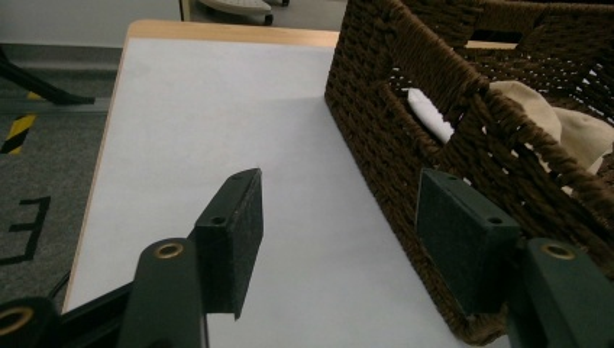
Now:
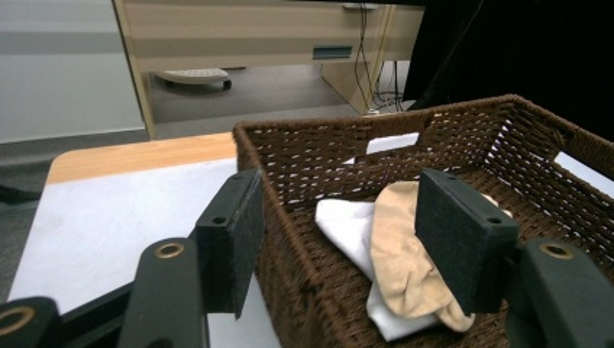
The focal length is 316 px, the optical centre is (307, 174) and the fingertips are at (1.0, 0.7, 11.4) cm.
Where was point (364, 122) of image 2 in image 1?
[478, 2]
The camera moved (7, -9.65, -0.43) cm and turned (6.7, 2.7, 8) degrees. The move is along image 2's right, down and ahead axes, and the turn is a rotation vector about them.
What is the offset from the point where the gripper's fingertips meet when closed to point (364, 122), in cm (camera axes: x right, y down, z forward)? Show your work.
In image 1: (478, 2)
Lens distortion: small
Corrected for the turn = (478, 2) rotated by (-6.7, -2.7, -8) degrees = (429, 31)
Parallax in y = 31 - 122 = -91 px
Pixels from centre = 31 - 174 = -143 px
Depth = (focal length * move down - pixels from centre * move ahead) / parallax = (316 * (-9.65) - (-143) * (-0.43)) / (-91) = (-3049.4 - 61.49) / (-91) = -3110.89 / (-91) = 34.2 cm
Right of the camera = (x - centre x) * depth / focal length = (364 - 307) * 34.2 / 316 = 6.2 cm
Down from the camera = (y - centre y) * depth / focal length = (122 - 174) * 34.2 / 316 = -5.6 cm
Offset = (right, down, depth) - fingertips = (6.2, -5.6, 34.2) - (1.0, 0.7, 11.4) = (5.2, -6.3, 22.8) cm
Would closing now pinch that exact spot? no
